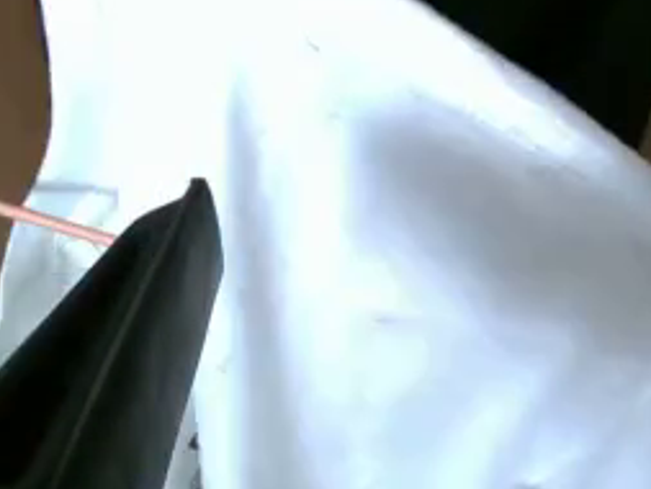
Query: Depth to the surface at (x=19, y=122), please. Tell me briefly.
Result: Roughly 1.492 metres.
Query: How far back from the lens is the surface at (x=503, y=9)? Tell me briefly.
Result: Roughly 0.583 metres.
Query: From the viewpoint of this shot, is the surface at (x=467, y=1) under 0.4 metres away?
Result: no
Query: Depth estimate for the surface at (x=629, y=34), please. Tell me briefly.
Result: 0.589 metres from the camera.
Query: Can you tell if the surface at (x=11, y=145) is more than 0.7 metres away from the camera?
Result: yes
